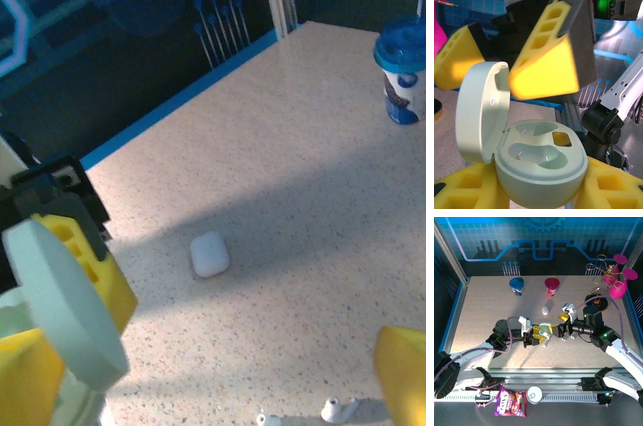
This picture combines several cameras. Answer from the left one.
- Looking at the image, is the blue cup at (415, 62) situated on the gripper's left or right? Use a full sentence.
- Relative to the gripper, the blue cup at (415, 62) is on the right.
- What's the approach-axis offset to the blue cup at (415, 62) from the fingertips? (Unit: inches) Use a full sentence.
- In the gripper's forward direction, the gap from the tips to the blue cup at (415, 62) measures 15 inches.
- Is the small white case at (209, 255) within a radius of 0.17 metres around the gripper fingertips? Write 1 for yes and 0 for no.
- 0
